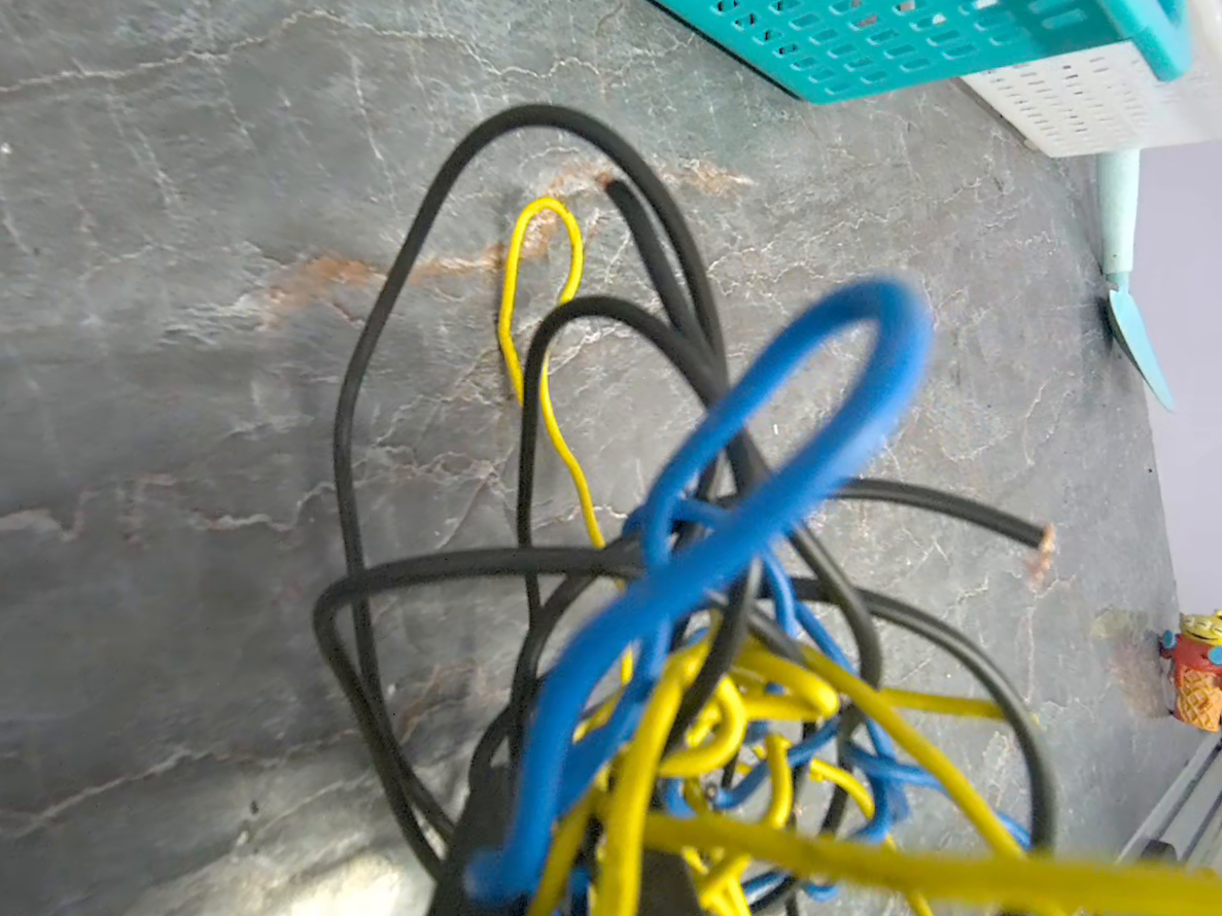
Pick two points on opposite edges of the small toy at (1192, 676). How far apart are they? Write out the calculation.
True span ≈ 7.2 cm
Opposite edges: (1177, 716), (1218, 611)
Span in the image = sqrt((1218 - 1177)^2 + (716 - 611)^2) = 113 px
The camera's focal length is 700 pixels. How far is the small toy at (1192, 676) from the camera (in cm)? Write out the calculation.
Depth = focal length * true span / span in the image = 700 * 7.2 / 113 = 44.6 cm
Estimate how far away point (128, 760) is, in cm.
11.3
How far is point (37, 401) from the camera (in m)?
0.112
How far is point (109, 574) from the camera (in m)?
0.114
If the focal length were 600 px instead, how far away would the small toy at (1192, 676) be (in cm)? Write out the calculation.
Depth = focal length * true span / span in the image = 600 * 7.2 / 113 = 38.2 cm
